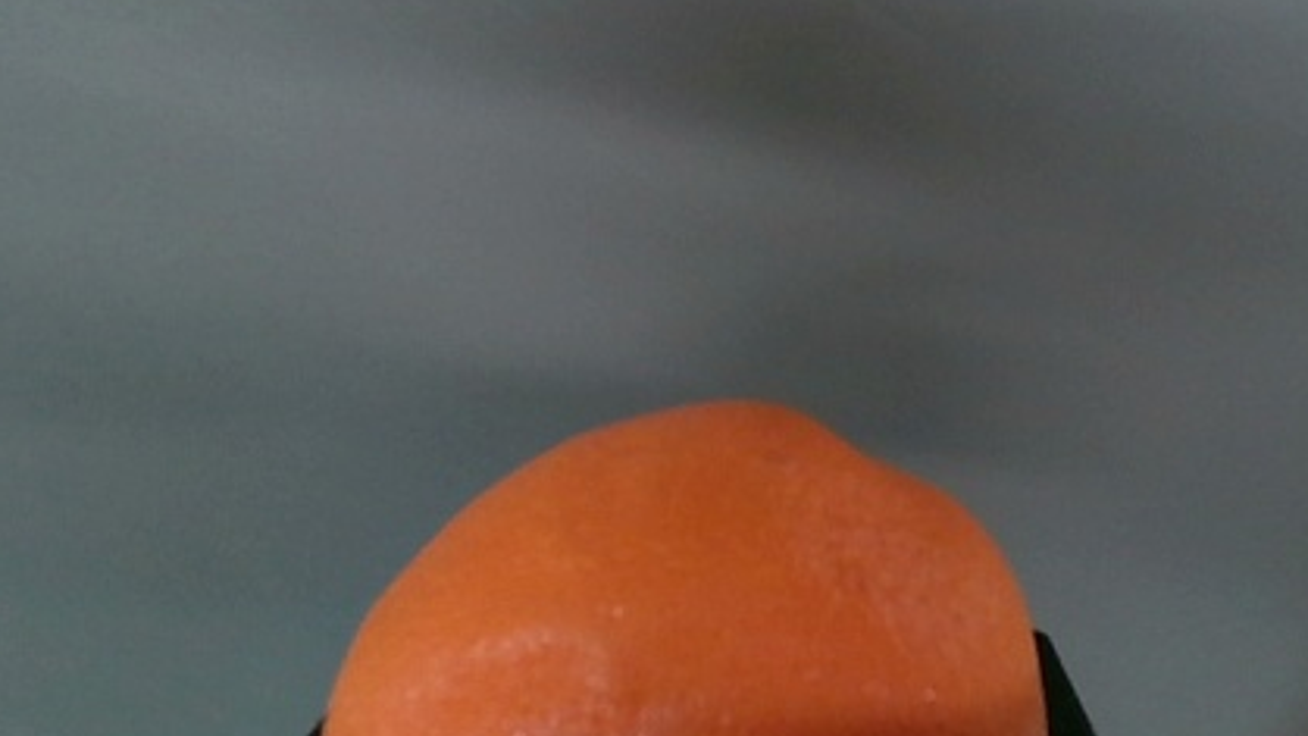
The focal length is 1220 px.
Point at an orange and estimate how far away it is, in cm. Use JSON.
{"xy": [699, 693], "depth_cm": 10.2}
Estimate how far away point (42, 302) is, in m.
0.260
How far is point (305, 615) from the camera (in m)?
0.295
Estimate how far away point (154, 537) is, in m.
0.285
